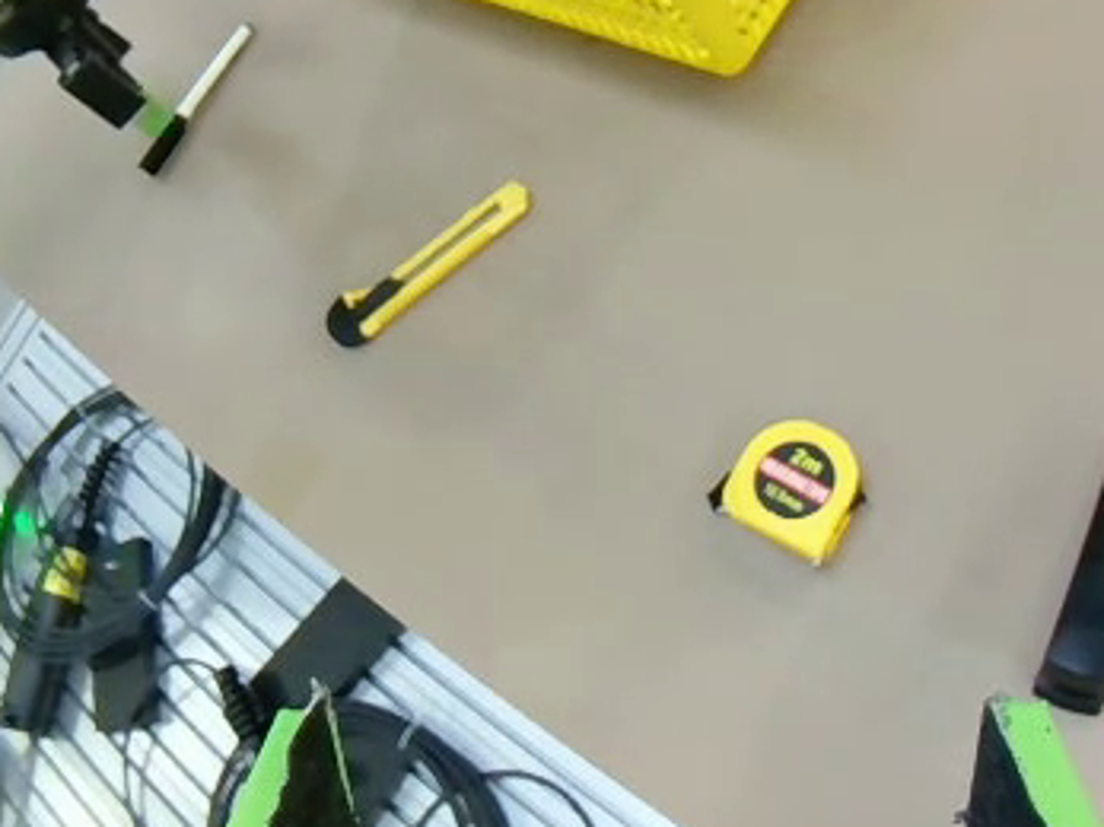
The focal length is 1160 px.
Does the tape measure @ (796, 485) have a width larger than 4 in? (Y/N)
N
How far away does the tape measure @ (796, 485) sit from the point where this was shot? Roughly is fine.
21 in
